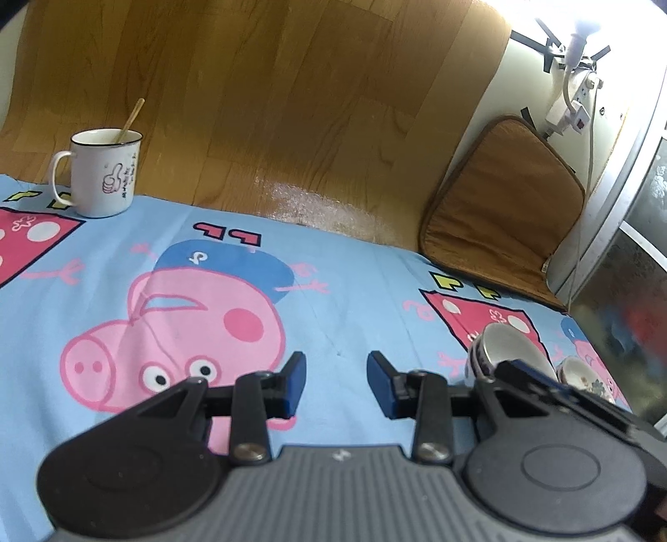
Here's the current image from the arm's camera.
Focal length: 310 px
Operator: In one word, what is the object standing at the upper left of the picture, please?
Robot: Mug
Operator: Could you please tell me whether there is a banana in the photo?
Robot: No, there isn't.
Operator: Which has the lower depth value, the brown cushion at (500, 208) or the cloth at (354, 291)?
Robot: the cloth
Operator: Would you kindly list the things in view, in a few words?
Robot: Mug, bowls, cartoon-print cloth, brown cushion, power strip, gripper
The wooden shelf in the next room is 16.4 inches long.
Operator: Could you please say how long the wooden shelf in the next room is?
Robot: 16.4 inches
